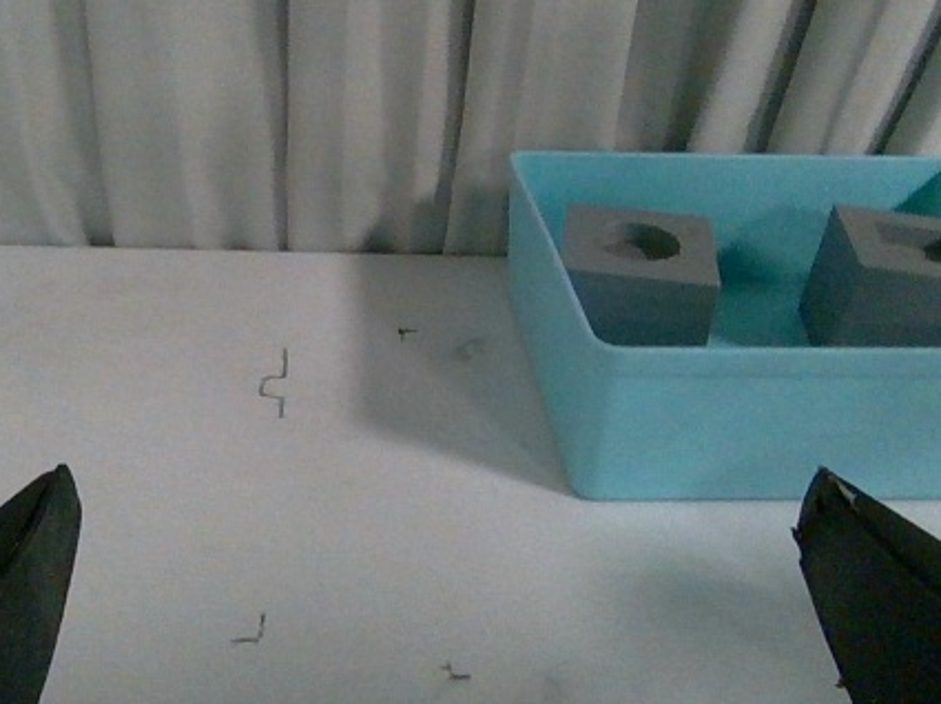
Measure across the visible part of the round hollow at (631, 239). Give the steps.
Real size ≈ 4.5 cm
Opposite edges: (604, 236), (680, 247)
Apparent size = √((680 - 604)² + (247 - 236)²) = 77 px
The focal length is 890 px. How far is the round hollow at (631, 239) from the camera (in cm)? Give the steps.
Depth = focal length × real size / apparent size = 890 × 4.5 / 77 = 52.0 cm
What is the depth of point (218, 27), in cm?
57.8
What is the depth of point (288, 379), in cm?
54.8
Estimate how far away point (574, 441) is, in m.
0.454
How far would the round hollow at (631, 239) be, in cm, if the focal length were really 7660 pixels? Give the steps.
Depth = focal length × real size / apparent size = 7660 × 4.5 / 77 = 447.7 cm
